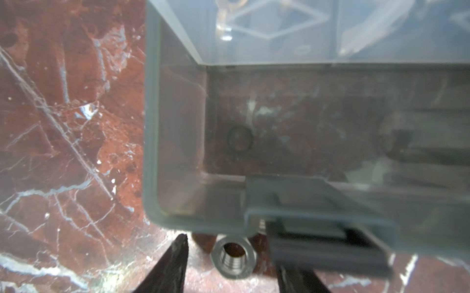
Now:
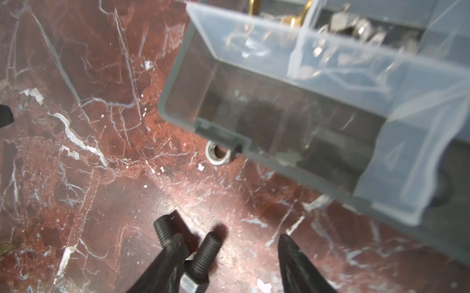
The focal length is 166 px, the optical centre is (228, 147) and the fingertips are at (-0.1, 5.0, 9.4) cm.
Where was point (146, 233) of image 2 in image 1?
out of view
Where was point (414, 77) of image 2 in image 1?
out of view
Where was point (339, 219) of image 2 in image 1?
out of view
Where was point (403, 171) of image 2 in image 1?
out of view
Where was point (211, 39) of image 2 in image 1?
[189, 32]
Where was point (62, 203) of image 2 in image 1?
out of view
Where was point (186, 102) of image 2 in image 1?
[182, 152]
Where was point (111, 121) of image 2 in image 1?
[64, 219]
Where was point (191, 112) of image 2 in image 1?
[195, 165]
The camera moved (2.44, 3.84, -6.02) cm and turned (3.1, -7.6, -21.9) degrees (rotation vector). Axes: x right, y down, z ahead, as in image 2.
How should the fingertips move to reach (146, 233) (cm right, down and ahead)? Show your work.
Match in image 1: out of view, so can't triangulate
Depth by eye ≈ 16.7 cm
Right of the camera ≈ -8.3 cm
Down from the camera ≈ 8.1 cm
From the fingertips = (right, down, depth) − fingertips = (-8.3, 8.1, 16.7) − (-0.1, 5.0, 9.4) = (-8.2, 3.1, 7.3) cm
Between the fingers? no
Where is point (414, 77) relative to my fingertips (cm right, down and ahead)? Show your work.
Match in image 1: out of view, so can't triangulate
Depth by eye ≈ 7.7 cm
Right of the camera = (x − centre x) × depth / focal length = (414 − 228) × 7.7 / 166 = 8.6 cm
Down from the camera = (y − centre y) × depth / focal length = (77 − 147) × 7.7 / 166 = -3.2 cm
From the fingertips = (right, down, depth) − fingertips = (8.6, -3.2, 7.7) − (-0.1, 5.0, 9.4) = (8.7, -8.2, -1.7) cm
Between the fingers? no
